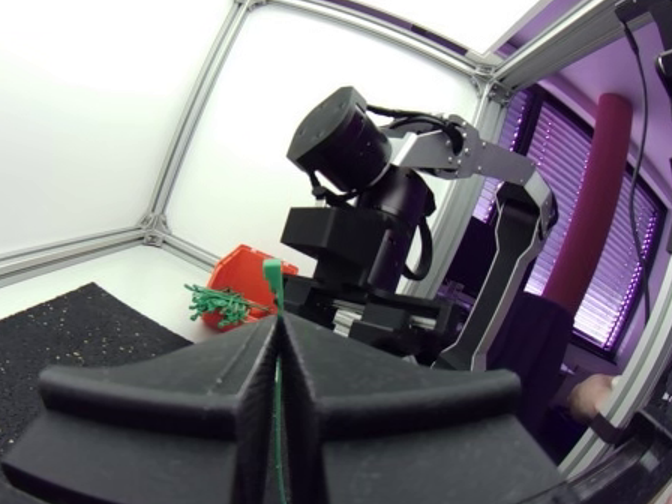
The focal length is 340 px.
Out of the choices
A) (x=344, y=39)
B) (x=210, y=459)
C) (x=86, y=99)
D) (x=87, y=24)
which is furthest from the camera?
(x=344, y=39)

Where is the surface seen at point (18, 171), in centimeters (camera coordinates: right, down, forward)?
(-47.5, -11.7, 33.7)

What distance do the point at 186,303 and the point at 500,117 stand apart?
87.9 centimetres

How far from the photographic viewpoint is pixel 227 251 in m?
0.87

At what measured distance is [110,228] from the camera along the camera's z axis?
0.67 meters

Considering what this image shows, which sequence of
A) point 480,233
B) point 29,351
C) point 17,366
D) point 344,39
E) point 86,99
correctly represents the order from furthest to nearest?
point 480,233, point 344,39, point 86,99, point 29,351, point 17,366

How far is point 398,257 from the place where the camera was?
250 mm

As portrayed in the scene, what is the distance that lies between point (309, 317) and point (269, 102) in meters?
0.71

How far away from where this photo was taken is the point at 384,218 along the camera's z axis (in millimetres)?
236

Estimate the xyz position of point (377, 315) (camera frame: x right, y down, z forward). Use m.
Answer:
(0.028, 0.041, 0.219)

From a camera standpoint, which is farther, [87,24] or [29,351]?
[87,24]

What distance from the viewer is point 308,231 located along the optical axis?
20.9 cm

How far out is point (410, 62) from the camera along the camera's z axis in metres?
0.78

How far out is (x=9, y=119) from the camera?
10.91 inches

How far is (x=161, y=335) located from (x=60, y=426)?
0.51m

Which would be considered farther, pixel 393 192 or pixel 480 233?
pixel 480 233

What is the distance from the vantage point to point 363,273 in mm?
224

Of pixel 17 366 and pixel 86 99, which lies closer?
pixel 17 366

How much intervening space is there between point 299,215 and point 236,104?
0.72 m

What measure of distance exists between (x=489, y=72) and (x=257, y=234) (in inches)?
29.42

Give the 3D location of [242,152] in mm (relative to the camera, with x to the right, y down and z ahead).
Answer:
(-236, -256, 821)

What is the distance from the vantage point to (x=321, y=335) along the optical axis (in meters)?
0.08

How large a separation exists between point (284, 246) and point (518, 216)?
0.59 m
